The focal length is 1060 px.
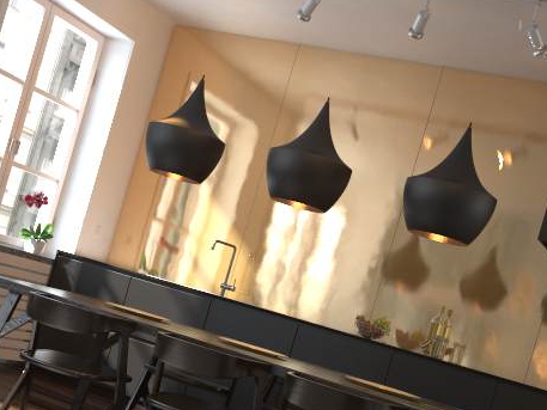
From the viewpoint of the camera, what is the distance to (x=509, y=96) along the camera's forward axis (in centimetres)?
714

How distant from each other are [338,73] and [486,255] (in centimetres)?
168

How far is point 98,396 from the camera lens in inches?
278

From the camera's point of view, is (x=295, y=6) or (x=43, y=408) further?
(x=295, y=6)

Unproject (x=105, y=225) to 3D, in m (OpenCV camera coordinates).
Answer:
(-1.26, 0.15, 7.93)

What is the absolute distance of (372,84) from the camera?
7.51 metres

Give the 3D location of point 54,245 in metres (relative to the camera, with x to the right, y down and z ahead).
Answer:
(-1.61, 0.29, 7.67)

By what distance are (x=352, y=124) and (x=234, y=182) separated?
3.12 ft

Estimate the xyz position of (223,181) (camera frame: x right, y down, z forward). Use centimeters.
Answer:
(-37, -17, 779)

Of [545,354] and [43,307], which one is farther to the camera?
[545,354]

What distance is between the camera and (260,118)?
778 centimetres

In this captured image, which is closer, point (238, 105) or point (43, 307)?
point (43, 307)

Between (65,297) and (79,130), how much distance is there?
3.04 m

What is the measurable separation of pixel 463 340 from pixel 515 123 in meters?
1.44

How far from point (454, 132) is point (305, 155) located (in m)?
2.51

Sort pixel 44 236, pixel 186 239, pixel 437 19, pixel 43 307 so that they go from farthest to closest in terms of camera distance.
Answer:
1. pixel 186 239
2. pixel 44 236
3. pixel 437 19
4. pixel 43 307

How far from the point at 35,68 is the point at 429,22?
2614 millimetres

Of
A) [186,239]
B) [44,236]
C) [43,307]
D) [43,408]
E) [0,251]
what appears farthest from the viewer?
[186,239]

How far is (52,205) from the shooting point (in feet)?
25.1

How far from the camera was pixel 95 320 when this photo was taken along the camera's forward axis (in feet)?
14.8

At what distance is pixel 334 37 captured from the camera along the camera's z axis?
7373mm

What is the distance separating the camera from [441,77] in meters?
7.34

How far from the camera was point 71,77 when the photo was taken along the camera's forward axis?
5438 centimetres
